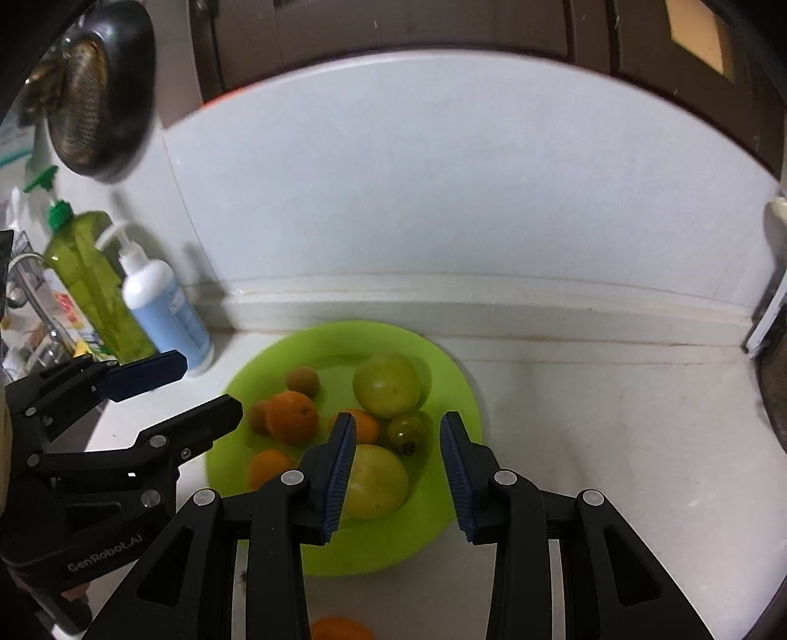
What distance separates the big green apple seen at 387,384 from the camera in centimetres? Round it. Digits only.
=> 20
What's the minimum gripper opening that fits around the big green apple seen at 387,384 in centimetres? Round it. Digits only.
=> 5
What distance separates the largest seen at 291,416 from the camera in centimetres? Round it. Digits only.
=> 20
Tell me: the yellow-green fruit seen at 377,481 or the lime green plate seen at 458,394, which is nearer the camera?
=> yellow-green fruit
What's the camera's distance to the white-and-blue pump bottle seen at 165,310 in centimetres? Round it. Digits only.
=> 22
